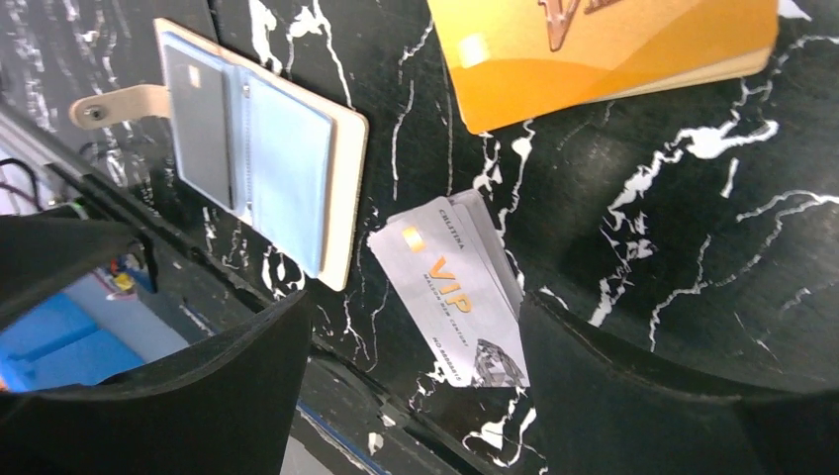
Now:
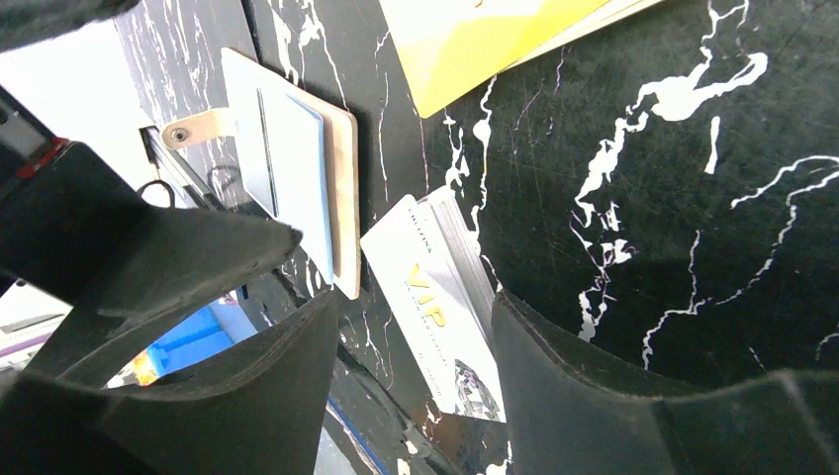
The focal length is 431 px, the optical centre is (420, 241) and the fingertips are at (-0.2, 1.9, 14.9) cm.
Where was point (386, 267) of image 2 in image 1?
[401, 261]
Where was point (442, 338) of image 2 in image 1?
[465, 322]
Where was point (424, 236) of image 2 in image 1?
[457, 234]
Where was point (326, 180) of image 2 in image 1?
[327, 179]
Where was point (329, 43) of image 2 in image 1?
[336, 40]
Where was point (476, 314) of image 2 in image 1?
[509, 301]
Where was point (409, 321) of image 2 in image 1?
[424, 308]
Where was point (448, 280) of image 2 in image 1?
[480, 273]
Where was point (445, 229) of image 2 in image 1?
[479, 228]
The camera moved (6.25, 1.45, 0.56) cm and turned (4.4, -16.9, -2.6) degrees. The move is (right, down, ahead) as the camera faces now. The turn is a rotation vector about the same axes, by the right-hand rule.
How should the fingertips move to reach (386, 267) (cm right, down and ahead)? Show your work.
Same point in image 1: (401, 261)
Lens distortion: small
Corrected for the turn = (401, 261) rotated by (-4.4, 16.9, 2.6) degrees = (529, 298)
Shift in x = 529 - 386 = 143 px
Pixels from centre = 529 - 420 = 109 px
Depth = (focal length · move right - pixels from centre · move ahead) / shift = (431 · 6.25 - 109 · 0.56) / 143 = (2693.75 - 61.04) / 143 = 2632.71 / 143 = 18.4 cm
Right of the camera = (x - centre x) · depth / focal length = (386 - 420) · 18.4 / 431 = -1.5 cm
Down from the camera = (y - centre y) · depth / focal length = (267 - 241) · 18.4 / 431 = 1.1 cm
Offset = (right, down, depth) - fingertips = (-1.5, 1.1, 18.4) - (-0.2, 1.9, 14.9) = (-1.3, -0.8, 3.5) cm
Would the fingertips close on that exact spot? no
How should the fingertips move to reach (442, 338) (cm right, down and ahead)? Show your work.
Same point in image 1: (465, 322)
Lens distortion: small
Corrected for the turn = (465, 322) rotated by (-4.4, 16.9, 2.6) degrees = (599, 370)
Shift in x = 599 - 442 = 157 px
Pixels from centre = 599 - 420 = 179 px
Depth = (focal length · move right - pixels from centre · move ahead) / shift = (431 · 6.25 - 179 · 0.56) / 157 = (2693.75 - 100.24) / 157 = 2593.51 / 157 = 16.5 cm
Right of the camera = (x - centre x) · depth / focal length = (442 - 420) · 16.5 / 431 = 0.8 cm
Down from the camera = (y - centre y) · depth / focal length = (338 - 241) · 16.5 / 431 = 3.7 cm
Offset = (right, down, depth) - fingertips = (0.8, 3.7, 16.5) - (-0.2, 1.9, 14.9) = (1.0, 1.8, 1.6) cm
Would the fingertips close on that exact spot? no
